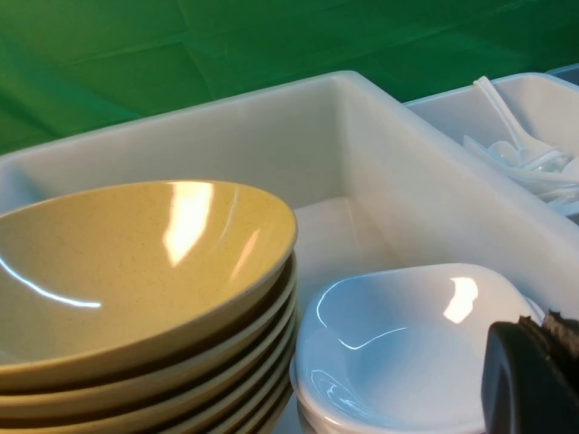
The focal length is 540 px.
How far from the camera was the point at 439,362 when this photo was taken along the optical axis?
0.30 meters

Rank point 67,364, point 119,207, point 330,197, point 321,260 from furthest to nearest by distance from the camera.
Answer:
point 330,197, point 321,260, point 119,207, point 67,364

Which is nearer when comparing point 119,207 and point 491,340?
point 491,340

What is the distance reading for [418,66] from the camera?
65.2 cm

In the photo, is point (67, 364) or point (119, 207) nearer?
point (67, 364)

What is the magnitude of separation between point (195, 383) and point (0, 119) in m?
0.48

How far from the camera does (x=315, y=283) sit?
1.753 ft

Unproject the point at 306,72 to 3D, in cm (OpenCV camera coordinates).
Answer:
(1.9, -16.8, 63.3)

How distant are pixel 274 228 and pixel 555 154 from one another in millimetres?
407

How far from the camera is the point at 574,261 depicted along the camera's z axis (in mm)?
280

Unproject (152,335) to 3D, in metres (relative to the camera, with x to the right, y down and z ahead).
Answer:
(-0.056, 0.049, 0.228)

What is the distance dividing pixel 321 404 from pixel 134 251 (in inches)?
7.94

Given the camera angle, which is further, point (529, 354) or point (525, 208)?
point (525, 208)

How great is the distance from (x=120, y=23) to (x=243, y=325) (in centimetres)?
43.0

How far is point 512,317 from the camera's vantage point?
0.969ft

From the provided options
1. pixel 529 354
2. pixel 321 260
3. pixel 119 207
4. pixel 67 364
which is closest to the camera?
pixel 529 354

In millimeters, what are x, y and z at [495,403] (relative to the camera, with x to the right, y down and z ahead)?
(39, 35, 101)

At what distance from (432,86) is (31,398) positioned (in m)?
0.57

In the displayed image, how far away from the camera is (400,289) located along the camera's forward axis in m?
0.33

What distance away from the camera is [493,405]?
103 millimetres

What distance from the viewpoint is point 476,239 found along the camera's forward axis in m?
0.38

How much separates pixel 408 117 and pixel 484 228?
0.523 ft

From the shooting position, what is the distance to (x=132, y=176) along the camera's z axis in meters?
0.61
